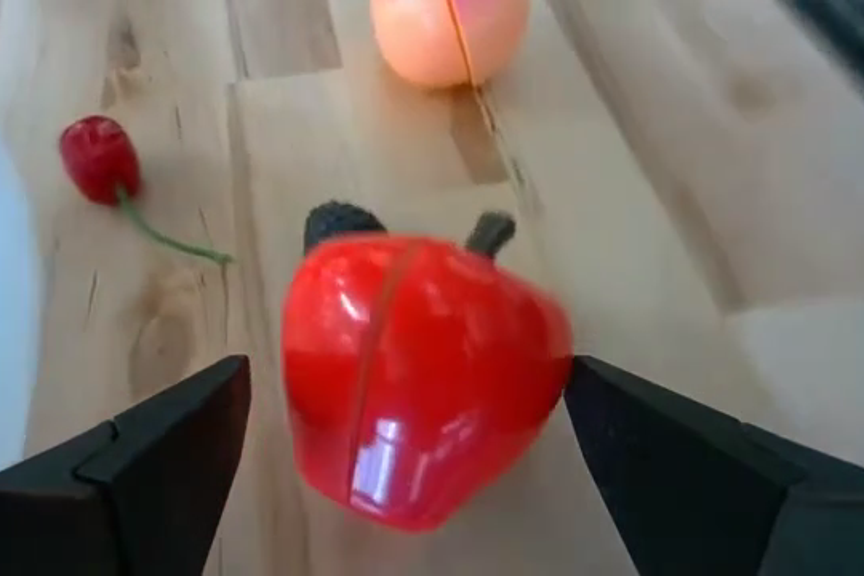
Pushing the cherry @ (98, 156) to the red toy apple @ (416, 392) moves it, in depth from the camera, closer
Which way the cherry @ (98, 156) moves to reach the red toy apple @ (416, 392), left or right in the image: right.
